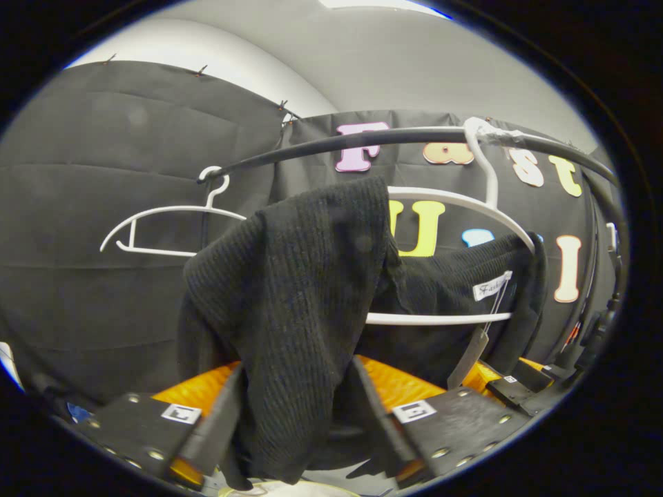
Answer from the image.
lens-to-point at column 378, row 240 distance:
10.4cm
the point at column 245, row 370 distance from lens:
9.2cm
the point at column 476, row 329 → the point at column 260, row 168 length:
122.9cm
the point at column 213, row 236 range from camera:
89.2cm
